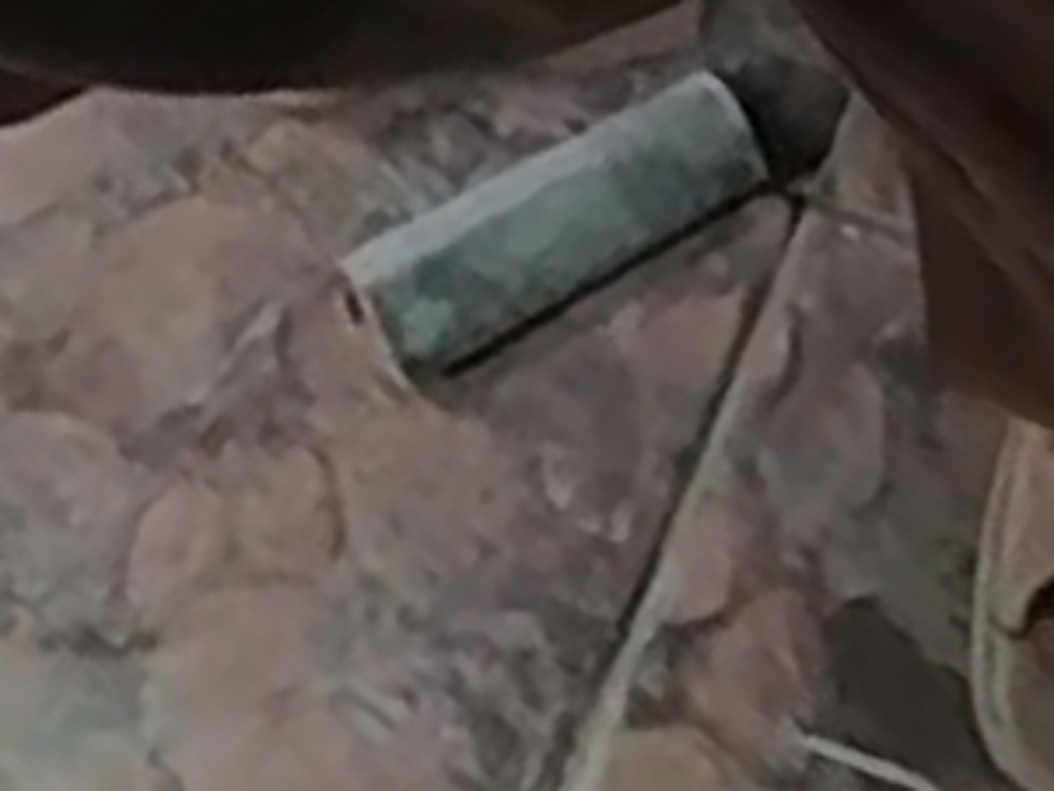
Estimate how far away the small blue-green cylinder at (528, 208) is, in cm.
65.2
